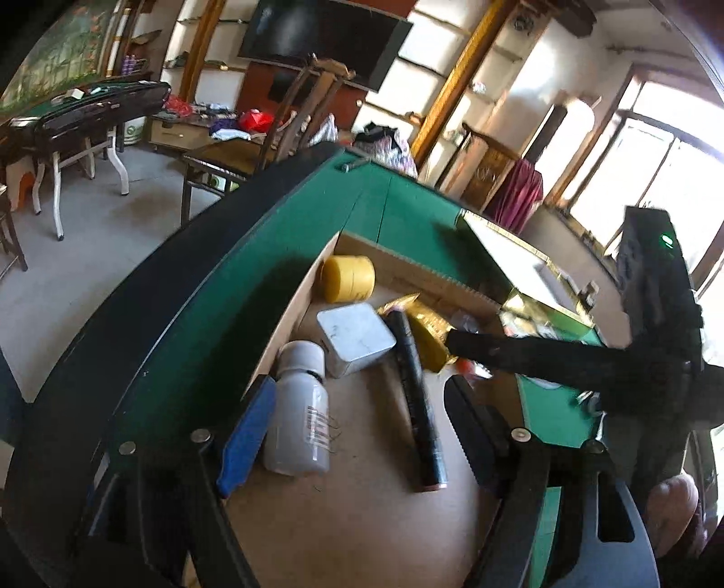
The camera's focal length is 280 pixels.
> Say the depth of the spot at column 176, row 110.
Judging by eye, the spot at column 176, row 110 is 152.2 centimeters from the camera.
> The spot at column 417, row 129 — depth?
The distance between the lens and the spot at column 417, row 129 is 182.4 centimeters.
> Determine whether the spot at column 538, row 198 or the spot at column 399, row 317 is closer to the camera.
When the spot at column 538, row 198 and the spot at column 399, row 317 are compared by distance to the camera, the closer is the spot at column 399, row 317.
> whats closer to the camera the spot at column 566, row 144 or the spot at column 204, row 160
For the spot at column 566, row 144 versus the spot at column 204, row 160, closer to the camera is the spot at column 204, row 160.
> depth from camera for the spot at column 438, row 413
The camera is separated from the spot at column 438, row 413 by 20.5 centimeters.
